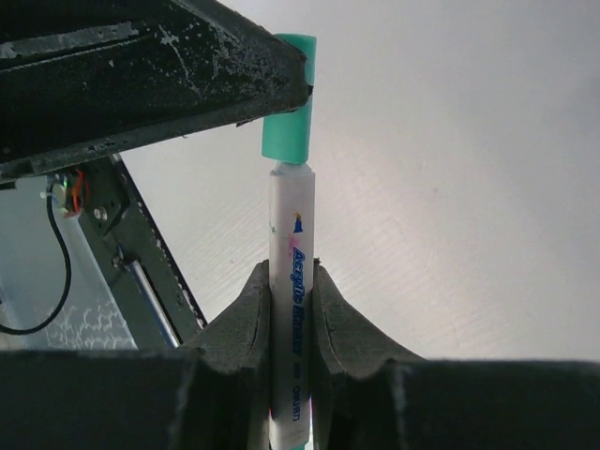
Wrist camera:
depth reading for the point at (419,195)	0.215 m
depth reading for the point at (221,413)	0.049 m
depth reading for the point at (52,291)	0.546 m
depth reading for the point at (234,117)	0.092 m
